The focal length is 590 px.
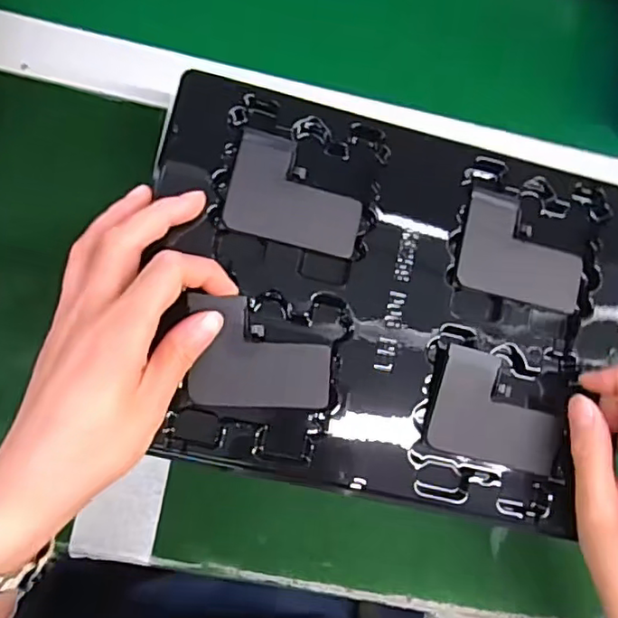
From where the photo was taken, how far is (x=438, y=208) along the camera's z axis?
1.129 feet

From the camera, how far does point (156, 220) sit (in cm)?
31.2

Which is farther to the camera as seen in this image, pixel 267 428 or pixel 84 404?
pixel 267 428

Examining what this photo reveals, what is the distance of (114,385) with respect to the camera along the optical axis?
10.76 inches

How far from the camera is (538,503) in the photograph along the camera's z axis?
325 millimetres

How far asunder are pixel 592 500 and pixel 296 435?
16.0cm

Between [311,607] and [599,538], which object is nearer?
[599,538]

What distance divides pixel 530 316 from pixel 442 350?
2.30 inches

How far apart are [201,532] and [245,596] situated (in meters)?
0.050

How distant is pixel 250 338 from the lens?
320 millimetres

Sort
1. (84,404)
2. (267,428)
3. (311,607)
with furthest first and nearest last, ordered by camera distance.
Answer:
(311,607), (267,428), (84,404)

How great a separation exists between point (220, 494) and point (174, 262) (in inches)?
6.69

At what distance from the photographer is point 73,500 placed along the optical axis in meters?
0.277

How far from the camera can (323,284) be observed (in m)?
0.337

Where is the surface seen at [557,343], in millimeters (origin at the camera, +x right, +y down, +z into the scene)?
(147, 21, 338)

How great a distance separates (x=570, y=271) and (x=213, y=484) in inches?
10.28

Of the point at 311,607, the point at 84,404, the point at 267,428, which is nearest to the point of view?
the point at 84,404

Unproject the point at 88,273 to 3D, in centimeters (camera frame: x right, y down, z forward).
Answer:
(-10.7, -1.7, 30.3)

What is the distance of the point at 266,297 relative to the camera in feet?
1.093

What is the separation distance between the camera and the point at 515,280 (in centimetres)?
34.5

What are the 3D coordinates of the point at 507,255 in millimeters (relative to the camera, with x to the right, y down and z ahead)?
(119, -32, 346)

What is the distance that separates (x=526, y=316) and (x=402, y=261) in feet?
0.262
